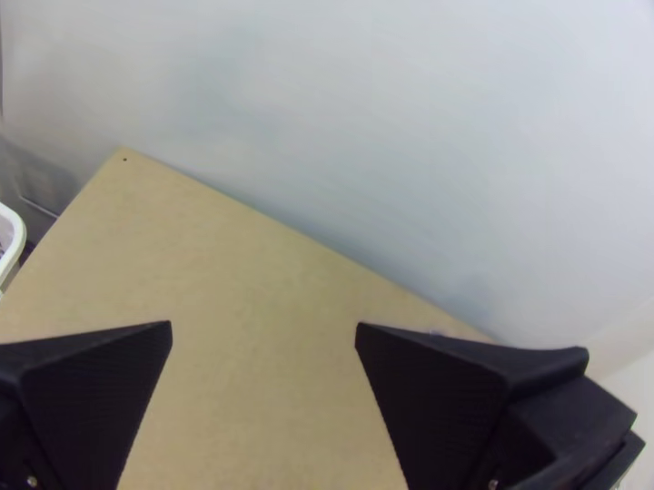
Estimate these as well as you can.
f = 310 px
Q: Where along the depth axis is the white basket at (10, 227), counting from the camera?
A: It's about 28.2 centimetres away.
Q: Estimate depth: the spot at pixel (282, 465).
A: It's about 33.7 centimetres away.
Q: Not the pixel distance, the real one: how far is the spot at pixel (282, 465) from the white basket at (10, 227)?
A: About 52.6 centimetres apart.
